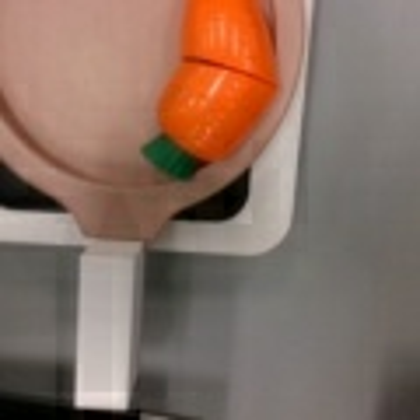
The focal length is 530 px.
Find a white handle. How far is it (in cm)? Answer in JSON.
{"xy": [106, 323], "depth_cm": 19.3}
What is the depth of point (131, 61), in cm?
21.7
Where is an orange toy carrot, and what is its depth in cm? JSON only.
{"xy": [218, 89], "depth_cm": 17.9}
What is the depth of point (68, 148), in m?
0.218
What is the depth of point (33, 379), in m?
0.278
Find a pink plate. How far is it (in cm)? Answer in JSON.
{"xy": [78, 106], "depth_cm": 21.8}
